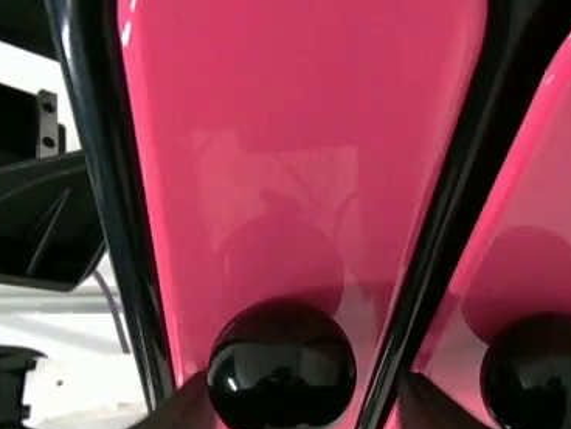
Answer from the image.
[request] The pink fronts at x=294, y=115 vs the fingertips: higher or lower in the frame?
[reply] higher
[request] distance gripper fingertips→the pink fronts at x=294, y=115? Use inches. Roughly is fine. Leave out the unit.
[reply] 3
